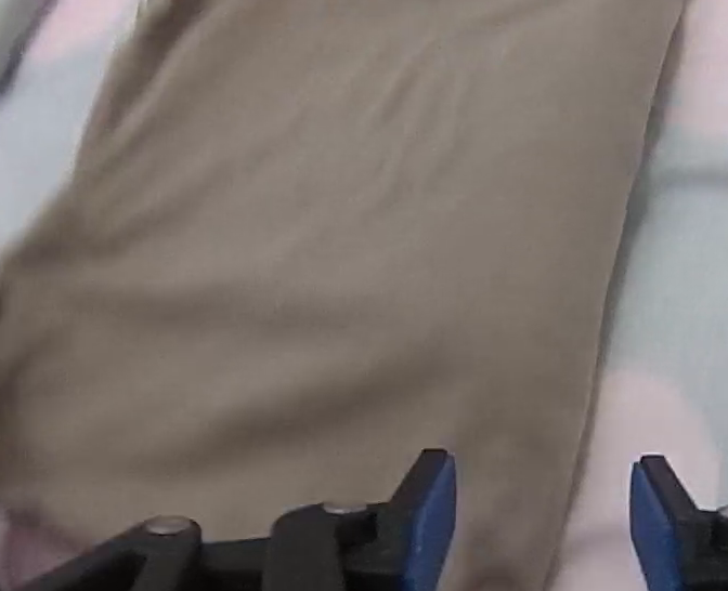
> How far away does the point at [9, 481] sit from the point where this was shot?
26.7 cm
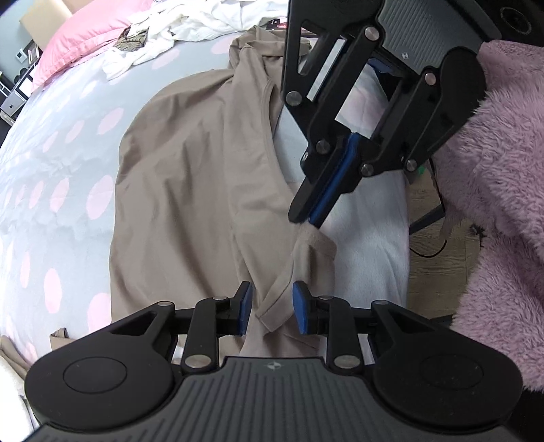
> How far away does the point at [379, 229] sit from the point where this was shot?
23.2 cm
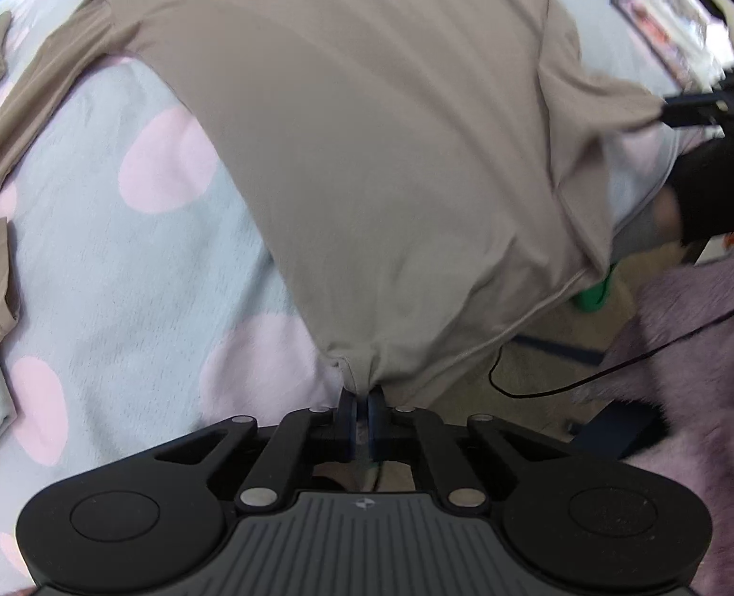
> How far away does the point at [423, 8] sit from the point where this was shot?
16.4 cm
